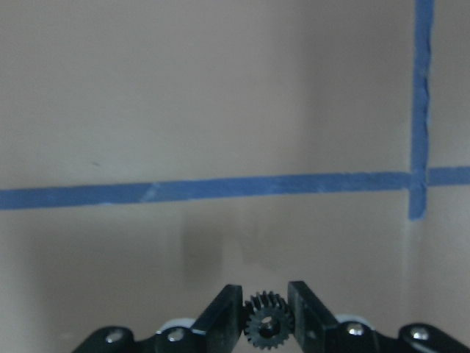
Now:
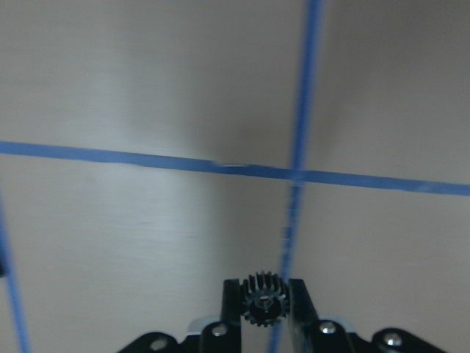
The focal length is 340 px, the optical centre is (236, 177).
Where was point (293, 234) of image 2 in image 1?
out of view
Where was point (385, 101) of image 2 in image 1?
[36, 64]
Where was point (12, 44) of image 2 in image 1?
out of view
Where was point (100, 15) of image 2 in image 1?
out of view
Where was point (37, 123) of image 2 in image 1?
out of view
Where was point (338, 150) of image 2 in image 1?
out of view
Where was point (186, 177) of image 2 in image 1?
out of view
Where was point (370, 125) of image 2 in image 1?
[26, 105]
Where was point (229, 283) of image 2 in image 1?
on the gripper
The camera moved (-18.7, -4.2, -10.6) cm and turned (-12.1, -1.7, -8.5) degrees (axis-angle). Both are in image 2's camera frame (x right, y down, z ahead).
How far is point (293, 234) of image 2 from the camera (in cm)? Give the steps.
Match in image 1: out of view, so can't triangulate
Estimated depth ≈ 29.1 cm
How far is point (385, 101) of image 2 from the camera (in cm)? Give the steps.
Match in image 1: (36, 64)
Lens distortion: small
Corrected for the turn = (36, 64) rotated by (12.1, 1.7, 8.5) degrees = (54, -52)
Parallax in x = 54 - 385 = -331 px
Pixels from centre = 54 - 236 = -182 px
Depth = (focal length × move right - pixels from centre × move ahead) / parallax = (340 × (-18.7) - (-182) × (-10.6)) / (-331) = (-6358 - 1929.2) / (-331) = -8287.2 / (-331) = 25.0 cm
